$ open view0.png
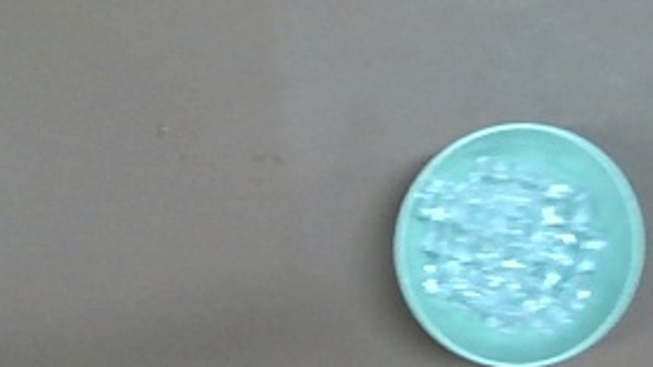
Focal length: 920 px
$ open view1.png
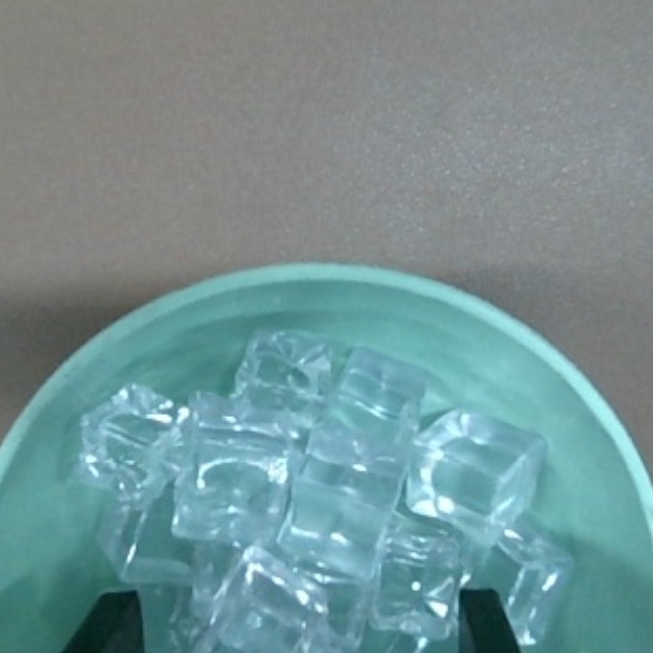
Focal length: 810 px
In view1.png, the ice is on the right.
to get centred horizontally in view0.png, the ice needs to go left.
